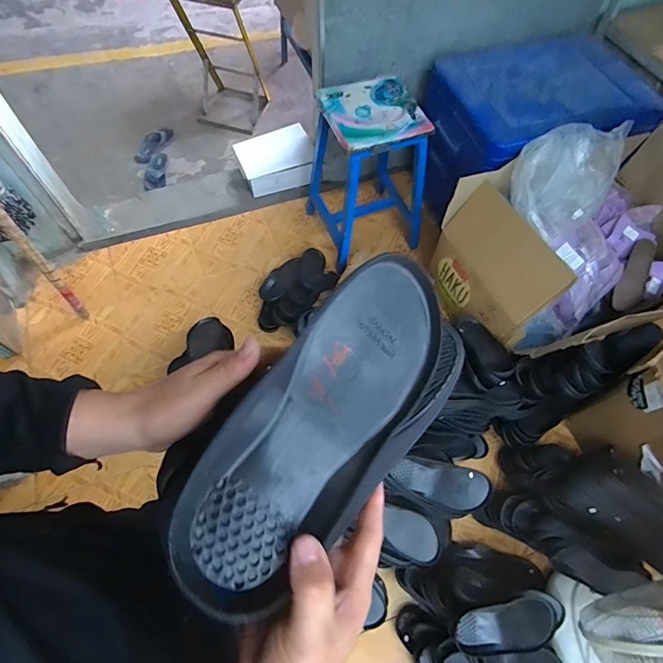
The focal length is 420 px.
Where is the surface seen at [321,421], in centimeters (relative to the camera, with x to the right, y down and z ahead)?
(-0.7, 6.5, 30.1)

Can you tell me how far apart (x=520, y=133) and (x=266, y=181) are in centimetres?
91.0

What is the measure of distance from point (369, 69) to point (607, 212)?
874mm

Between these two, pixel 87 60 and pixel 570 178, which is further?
pixel 87 60

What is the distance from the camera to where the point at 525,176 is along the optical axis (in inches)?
44.81

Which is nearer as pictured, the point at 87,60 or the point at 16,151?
the point at 16,151

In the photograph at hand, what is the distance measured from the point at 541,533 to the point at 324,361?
955 mm

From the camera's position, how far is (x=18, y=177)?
1.242m

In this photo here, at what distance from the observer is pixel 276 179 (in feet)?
5.373

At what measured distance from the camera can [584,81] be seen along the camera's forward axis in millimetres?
1291

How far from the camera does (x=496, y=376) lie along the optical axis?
1.094m

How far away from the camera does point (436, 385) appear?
328 mm

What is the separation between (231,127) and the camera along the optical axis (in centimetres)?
212.5

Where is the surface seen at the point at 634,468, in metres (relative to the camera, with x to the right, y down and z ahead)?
(0.761, 0.345, 1.050)

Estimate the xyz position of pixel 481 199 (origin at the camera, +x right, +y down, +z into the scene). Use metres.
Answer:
(0.452, -0.397, 1.262)

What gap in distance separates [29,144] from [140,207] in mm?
378

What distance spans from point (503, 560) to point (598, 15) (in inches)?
69.45

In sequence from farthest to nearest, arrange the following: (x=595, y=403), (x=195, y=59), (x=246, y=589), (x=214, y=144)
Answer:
(x=195, y=59) → (x=214, y=144) → (x=595, y=403) → (x=246, y=589)

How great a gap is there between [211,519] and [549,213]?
4.035ft

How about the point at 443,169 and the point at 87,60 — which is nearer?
the point at 443,169

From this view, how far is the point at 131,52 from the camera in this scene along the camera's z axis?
2.204 m

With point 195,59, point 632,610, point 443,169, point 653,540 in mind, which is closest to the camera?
point 632,610

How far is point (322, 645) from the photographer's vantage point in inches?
9.26
